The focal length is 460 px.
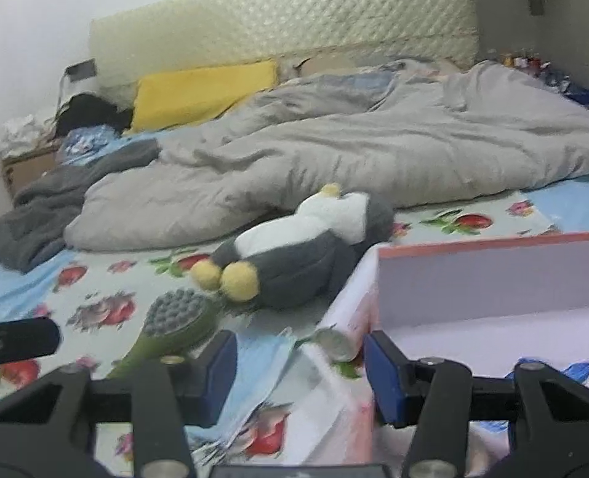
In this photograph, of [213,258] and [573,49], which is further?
[573,49]

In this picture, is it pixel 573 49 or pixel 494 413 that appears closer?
pixel 494 413

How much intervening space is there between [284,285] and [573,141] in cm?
74.5

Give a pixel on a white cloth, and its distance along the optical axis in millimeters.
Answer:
(329, 418), 429 millimeters

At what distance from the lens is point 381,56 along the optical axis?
191.9 cm

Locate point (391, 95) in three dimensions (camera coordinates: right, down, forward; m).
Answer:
(0.268, -0.396, 1.203)

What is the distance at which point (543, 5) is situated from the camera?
1.82 m

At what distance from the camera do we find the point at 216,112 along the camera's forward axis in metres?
1.73

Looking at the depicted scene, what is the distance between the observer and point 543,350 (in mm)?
482

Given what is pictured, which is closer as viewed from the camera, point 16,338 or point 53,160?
point 16,338

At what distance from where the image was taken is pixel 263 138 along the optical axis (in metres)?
1.04

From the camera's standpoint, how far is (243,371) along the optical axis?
54.8 centimetres

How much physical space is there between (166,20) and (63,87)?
2.173ft

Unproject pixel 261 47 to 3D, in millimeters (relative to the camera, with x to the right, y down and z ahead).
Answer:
(-151, -860, 1931)

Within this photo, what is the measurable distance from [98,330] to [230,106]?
1.24 metres

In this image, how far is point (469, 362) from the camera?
0.50 metres

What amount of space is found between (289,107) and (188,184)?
1.148 feet

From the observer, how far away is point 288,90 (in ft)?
3.84
